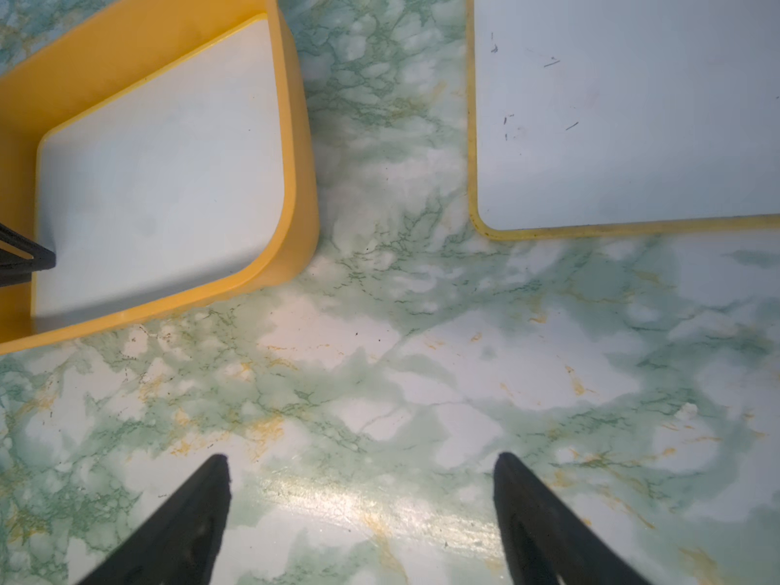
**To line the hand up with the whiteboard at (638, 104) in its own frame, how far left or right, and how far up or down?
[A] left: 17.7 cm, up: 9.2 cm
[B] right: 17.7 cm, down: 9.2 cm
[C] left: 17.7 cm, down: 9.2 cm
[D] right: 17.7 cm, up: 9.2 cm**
D

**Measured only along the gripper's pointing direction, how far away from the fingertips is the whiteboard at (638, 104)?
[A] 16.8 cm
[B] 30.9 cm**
A

